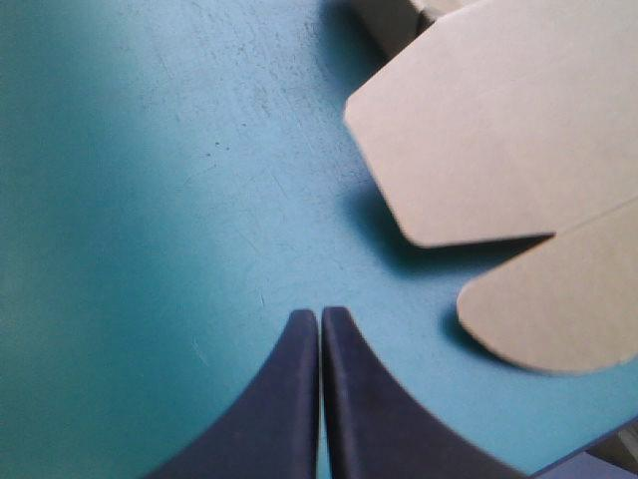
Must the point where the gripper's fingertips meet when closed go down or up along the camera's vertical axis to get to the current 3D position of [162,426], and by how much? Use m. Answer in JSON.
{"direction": "down", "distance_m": 0.104}

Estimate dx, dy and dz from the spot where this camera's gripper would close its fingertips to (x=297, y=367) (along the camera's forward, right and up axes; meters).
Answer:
(-0.032, -0.005, 0.004)

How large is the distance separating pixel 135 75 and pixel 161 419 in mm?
310

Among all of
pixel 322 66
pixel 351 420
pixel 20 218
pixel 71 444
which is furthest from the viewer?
pixel 322 66

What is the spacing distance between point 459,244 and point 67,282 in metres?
0.30

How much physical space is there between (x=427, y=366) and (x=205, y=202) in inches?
8.28

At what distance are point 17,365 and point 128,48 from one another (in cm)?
30.4

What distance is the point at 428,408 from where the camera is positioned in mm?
325

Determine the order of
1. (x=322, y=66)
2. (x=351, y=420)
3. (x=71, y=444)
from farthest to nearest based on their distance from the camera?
(x=322, y=66)
(x=71, y=444)
(x=351, y=420)

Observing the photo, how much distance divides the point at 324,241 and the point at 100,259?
0.17 metres

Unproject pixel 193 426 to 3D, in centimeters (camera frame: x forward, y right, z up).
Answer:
(31.9, -7.8, -13.6)

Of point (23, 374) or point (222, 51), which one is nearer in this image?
point (23, 374)

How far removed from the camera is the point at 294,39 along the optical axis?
493 millimetres

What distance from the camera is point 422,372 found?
33.6cm

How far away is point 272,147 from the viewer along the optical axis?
428 millimetres

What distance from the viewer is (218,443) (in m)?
0.07

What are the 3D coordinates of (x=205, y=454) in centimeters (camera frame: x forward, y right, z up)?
(6.4, -1.4, -3.1)

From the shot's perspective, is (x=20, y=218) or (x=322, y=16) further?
(x=322, y=16)

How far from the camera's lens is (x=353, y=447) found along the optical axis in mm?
65

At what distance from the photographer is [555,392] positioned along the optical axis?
330 mm

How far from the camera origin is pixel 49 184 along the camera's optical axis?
0.41 m

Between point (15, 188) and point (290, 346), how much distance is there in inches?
15.55

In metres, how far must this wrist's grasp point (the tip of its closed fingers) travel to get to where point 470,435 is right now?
0.24

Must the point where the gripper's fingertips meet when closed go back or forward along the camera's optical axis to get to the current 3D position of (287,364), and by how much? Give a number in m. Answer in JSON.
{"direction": "back", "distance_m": 0.031}

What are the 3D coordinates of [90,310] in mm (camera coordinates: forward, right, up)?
(356, -161, -69)

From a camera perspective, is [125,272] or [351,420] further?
[125,272]

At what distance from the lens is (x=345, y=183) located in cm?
41.0
